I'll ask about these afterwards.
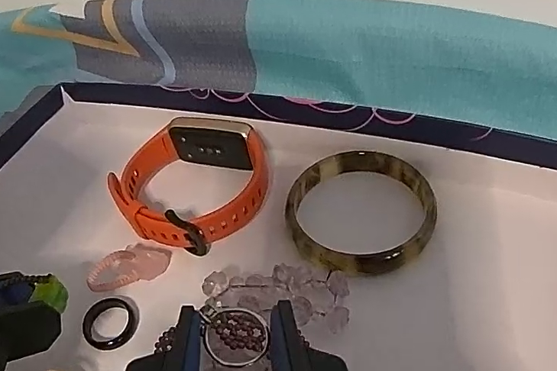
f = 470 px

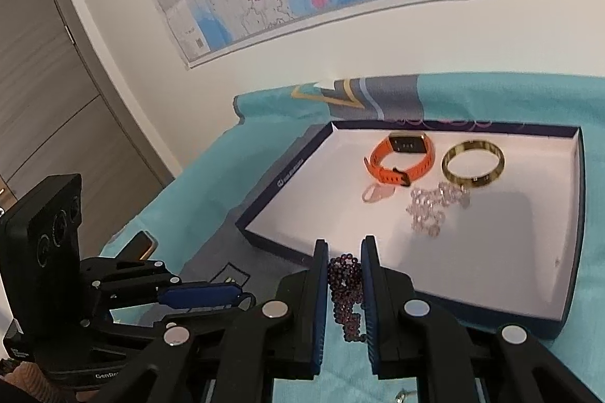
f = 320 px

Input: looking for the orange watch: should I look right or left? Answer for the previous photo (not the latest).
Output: left
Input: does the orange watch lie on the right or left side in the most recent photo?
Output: right
